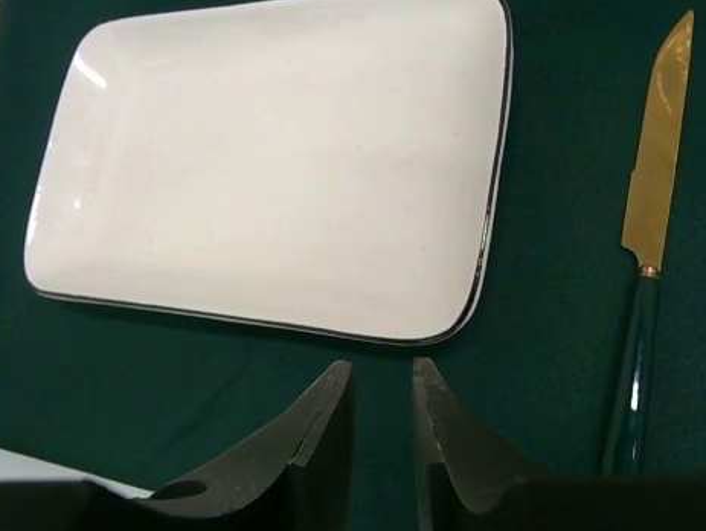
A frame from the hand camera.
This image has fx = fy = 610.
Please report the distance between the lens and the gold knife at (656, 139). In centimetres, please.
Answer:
Its depth is about 23.3 centimetres.
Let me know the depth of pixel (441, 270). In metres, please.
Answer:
Depth: 0.243 metres.
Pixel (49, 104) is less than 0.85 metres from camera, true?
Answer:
Yes
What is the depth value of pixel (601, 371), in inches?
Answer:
Somewhere near 8.7 inches.
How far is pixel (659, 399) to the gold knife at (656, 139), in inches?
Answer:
4.0 inches or so.
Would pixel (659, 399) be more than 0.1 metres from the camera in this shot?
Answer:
Yes
